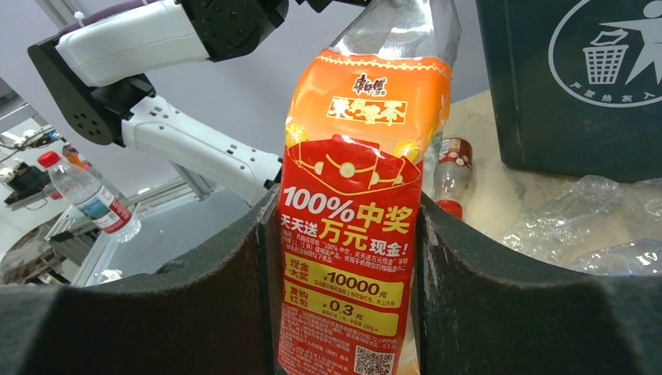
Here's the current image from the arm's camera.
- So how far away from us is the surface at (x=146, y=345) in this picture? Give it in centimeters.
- Around 4.9 cm.
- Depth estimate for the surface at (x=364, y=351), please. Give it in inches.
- The camera is 4.7 in from the surface at (x=364, y=351).
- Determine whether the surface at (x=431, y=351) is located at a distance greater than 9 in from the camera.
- No
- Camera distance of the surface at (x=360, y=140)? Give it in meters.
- Close to 0.109 m.
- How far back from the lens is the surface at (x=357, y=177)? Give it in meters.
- I'd estimate 0.114 m.
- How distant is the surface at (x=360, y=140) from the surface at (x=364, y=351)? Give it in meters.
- Just about 0.074 m.
